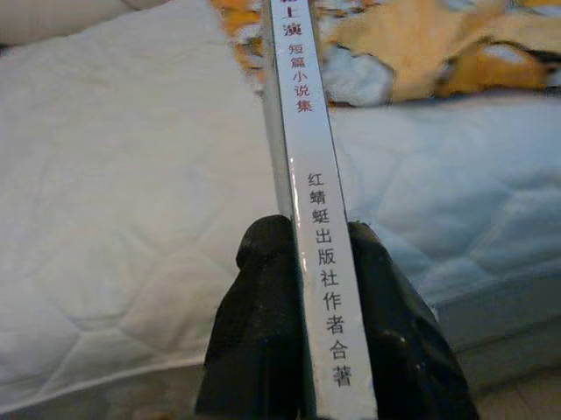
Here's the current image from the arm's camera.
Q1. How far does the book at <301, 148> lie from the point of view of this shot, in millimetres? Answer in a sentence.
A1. From the viewpoint of this photo, the book at <301, 148> is 74 millimetres away.

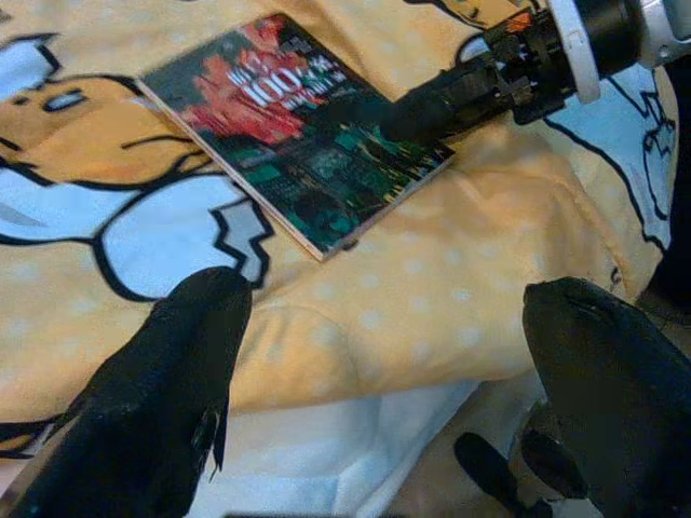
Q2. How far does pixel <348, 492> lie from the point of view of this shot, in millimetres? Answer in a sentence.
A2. From the viewpoint of this photo, pixel <348, 492> is 261 millimetres away.

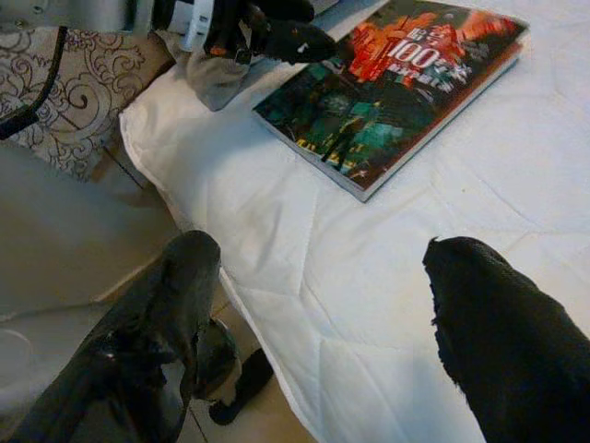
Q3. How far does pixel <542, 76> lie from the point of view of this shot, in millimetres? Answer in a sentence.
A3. From the viewpoint of this photo, pixel <542, 76> is 296 millimetres away.

